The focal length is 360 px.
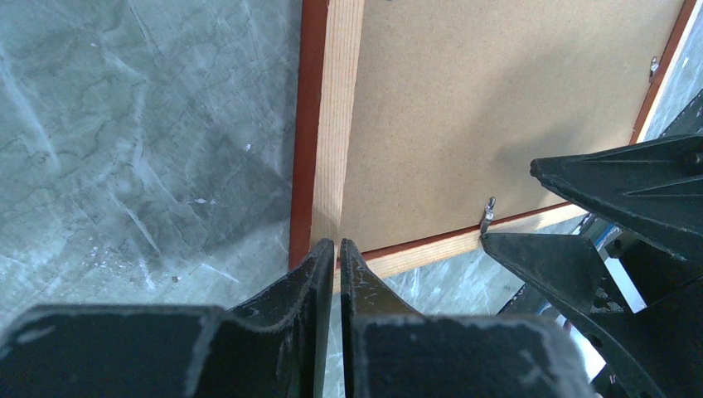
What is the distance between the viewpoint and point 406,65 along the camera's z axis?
0.15m

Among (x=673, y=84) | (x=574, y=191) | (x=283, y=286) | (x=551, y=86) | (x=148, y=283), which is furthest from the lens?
(x=673, y=84)

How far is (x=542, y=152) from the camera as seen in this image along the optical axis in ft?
0.78

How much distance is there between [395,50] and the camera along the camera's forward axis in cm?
14.2

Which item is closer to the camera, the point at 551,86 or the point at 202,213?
the point at 202,213

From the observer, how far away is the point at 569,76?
22.3cm

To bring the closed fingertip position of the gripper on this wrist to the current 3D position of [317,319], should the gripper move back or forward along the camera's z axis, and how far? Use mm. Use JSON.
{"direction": "back", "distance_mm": 54}

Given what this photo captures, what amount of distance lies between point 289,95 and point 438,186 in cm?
9.1

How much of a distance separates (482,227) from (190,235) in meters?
0.16

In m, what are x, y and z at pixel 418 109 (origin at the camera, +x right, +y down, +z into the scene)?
(0.030, -0.041, 0.161)

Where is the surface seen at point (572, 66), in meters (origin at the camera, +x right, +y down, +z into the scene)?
(0.138, -0.084, 0.221)

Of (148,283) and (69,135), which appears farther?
(148,283)

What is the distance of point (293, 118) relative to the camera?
0.14 meters

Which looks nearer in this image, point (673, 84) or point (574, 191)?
point (574, 191)

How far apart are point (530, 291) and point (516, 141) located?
0.656ft

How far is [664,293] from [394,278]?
0.15 meters

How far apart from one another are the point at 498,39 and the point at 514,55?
1.7 cm

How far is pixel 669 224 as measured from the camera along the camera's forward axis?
5.71 inches

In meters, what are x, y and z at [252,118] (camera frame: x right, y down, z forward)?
(-0.037, -0.031, 0.134)

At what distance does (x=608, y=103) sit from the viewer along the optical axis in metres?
0.27

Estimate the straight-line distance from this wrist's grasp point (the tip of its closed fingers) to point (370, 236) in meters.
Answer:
0.03

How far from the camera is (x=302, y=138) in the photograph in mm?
142

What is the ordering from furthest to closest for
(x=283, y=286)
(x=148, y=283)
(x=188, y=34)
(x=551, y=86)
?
(x=551, y=86) → (x=148, y=283) → (x=188, y=34) → (x=283, y=286)

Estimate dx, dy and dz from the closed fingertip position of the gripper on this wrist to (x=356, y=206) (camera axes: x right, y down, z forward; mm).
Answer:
(9, -15, 13)

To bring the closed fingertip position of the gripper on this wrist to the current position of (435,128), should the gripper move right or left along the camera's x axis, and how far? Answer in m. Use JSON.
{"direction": "right", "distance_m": 0.047}

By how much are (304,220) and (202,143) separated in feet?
0.16

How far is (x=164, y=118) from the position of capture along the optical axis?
118mm
